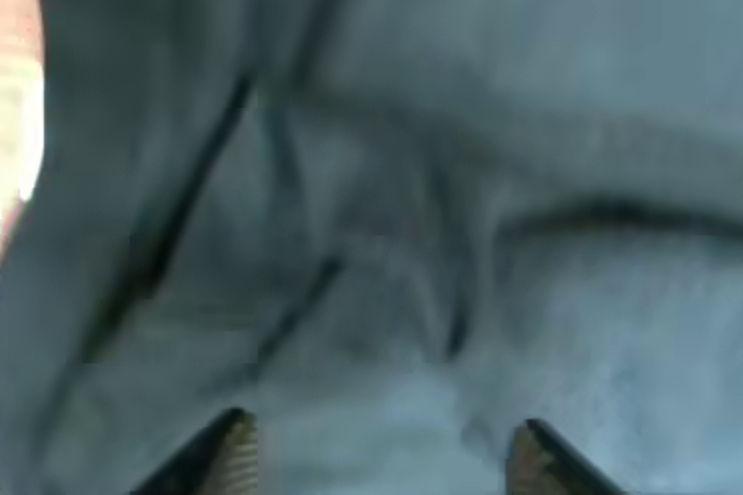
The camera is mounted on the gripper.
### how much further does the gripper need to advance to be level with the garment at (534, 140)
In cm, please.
7.0 cm

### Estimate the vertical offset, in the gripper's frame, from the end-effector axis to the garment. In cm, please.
Up 2.2 cm

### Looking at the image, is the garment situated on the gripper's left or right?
Right

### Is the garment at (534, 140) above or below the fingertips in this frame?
Above

